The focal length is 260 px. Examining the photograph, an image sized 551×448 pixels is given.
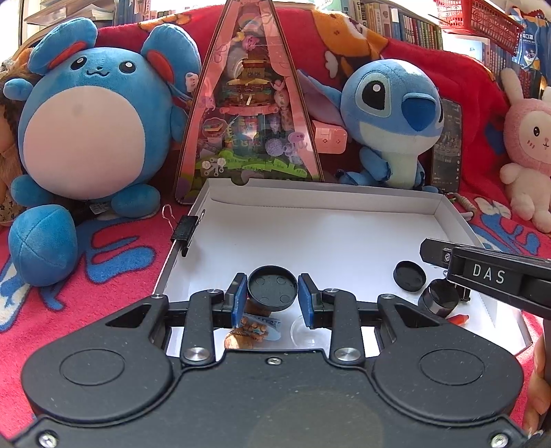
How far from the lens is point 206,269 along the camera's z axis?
0.698ft

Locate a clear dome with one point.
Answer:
(305,332)

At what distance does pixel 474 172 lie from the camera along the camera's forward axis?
370 millimetres

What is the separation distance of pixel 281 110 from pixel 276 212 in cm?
11.0

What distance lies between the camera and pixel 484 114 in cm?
33.4

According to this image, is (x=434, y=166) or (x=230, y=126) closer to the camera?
(x=230, y=126)

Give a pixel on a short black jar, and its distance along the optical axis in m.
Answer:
[440,297], 0.173 m

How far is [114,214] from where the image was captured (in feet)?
0.883

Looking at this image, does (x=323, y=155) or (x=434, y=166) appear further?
(x=434, y=166)

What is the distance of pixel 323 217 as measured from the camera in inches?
11.11

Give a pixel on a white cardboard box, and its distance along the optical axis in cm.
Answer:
[310, 203], 29.0 cm

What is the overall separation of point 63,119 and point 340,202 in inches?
12.33

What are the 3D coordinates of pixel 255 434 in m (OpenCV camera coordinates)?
(-0.003, 0.041, 0.035)

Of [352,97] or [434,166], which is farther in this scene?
[434,166]

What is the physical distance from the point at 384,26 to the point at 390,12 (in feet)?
0.111

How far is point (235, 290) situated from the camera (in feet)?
0.388

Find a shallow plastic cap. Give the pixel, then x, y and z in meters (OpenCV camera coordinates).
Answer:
(272,288), at (-0.001, 0.046, 0.159)

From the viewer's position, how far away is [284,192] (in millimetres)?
283

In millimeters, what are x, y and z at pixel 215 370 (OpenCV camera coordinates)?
(-14, 37, 54)

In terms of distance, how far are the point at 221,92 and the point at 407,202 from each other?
0.831 ft

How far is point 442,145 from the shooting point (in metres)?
0.345
